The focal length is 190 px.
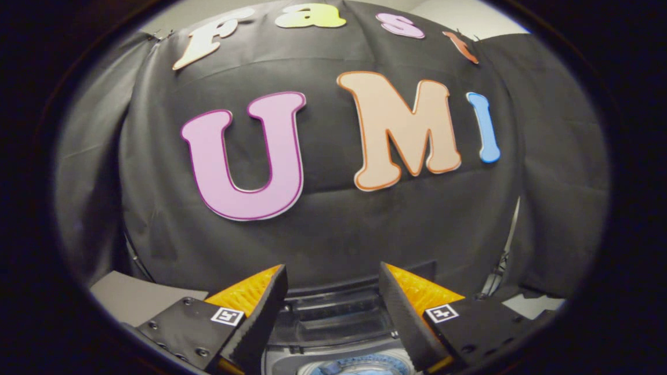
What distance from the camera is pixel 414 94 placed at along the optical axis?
395 mm

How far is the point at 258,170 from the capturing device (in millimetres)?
376

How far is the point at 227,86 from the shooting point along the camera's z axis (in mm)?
338

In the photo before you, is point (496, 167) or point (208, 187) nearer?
point (208, 187)

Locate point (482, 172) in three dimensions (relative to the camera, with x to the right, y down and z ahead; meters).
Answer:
(0.471, -0.060, 0.462)

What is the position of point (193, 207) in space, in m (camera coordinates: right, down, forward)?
(-0.336, 0.052, 0.363)

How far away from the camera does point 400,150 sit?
1.304 ft

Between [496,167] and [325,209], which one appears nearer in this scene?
[325,209]

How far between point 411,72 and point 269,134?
0.414m

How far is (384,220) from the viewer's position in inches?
16.56

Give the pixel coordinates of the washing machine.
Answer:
(338, 324)

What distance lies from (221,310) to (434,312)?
101 millimetres

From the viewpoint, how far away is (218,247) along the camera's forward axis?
0.381 meters

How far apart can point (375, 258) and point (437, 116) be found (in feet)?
1.465

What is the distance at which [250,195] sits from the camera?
376mm

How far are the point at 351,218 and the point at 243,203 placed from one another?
238 millimetres

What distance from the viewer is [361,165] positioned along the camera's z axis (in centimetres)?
39.7

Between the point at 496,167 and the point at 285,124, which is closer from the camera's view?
the point at 285,124
